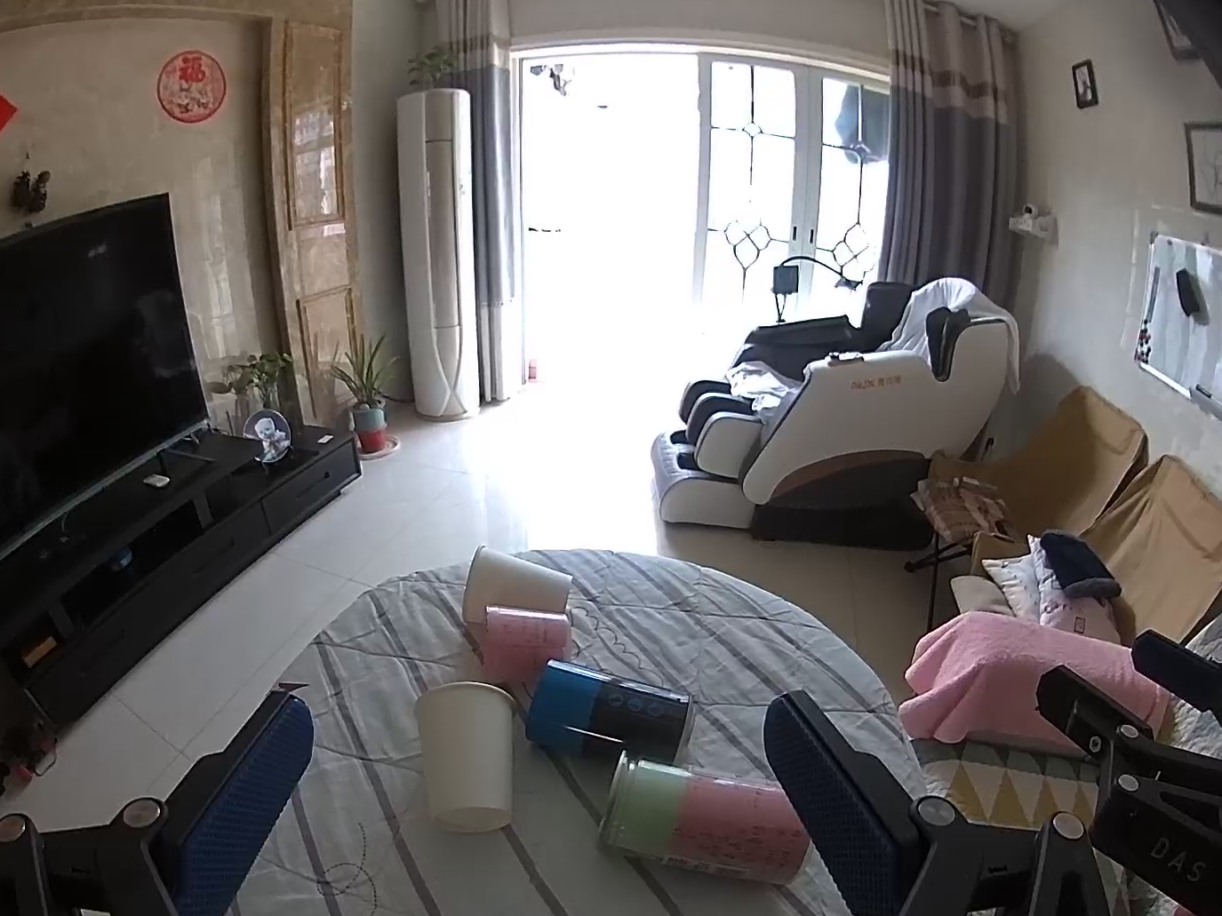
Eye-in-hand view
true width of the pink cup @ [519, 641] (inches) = 2.6
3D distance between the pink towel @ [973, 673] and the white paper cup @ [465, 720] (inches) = 30.8
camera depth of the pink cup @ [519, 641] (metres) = 0.410
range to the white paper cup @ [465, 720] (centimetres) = 33.8
